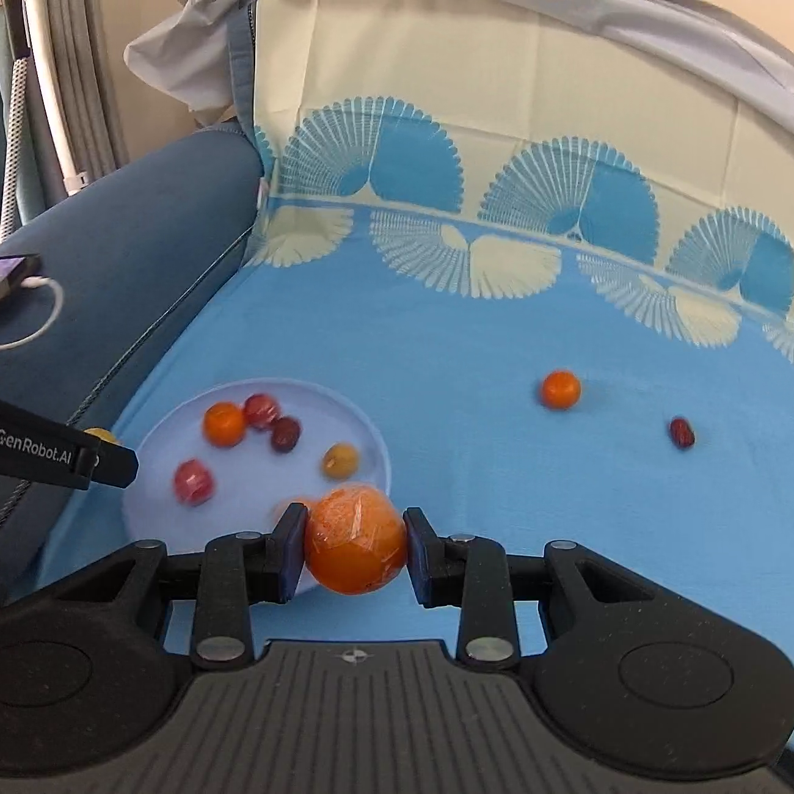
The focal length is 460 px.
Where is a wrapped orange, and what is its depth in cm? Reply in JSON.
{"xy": [353, 540], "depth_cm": 11.8}
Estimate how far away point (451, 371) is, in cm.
44.5
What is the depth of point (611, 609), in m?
0.062
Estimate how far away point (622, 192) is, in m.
0.519
